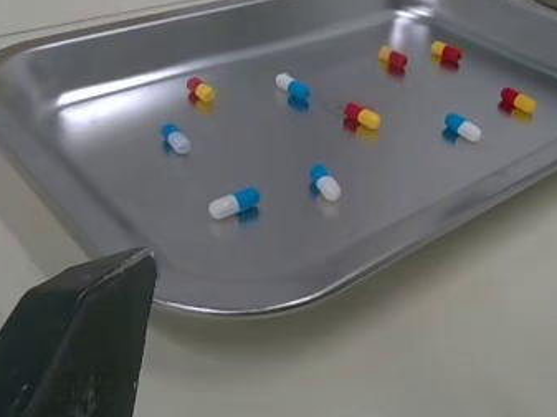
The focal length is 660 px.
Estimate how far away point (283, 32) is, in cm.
38.6
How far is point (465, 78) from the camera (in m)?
0.368
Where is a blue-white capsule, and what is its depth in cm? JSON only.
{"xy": [180, 144], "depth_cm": 27.9}
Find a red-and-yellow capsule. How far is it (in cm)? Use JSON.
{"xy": [195, 83], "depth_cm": 32.3}
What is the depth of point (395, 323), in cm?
20.3
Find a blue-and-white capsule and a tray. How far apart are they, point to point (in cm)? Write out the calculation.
Blue-and-white capsule: at (238, 202), depth ≈ 24.8 cm
Tray: at (78, 103), depth ≈ 30.6 cm
Difference in the image plane ≈ 9.6 cm
Depth difference = 30.6 − 24.8 = 5.8 cm
Distance = √(difference in the image plane² + depth difference²) = √(9.6² + 5.8²) = 11.2 cm
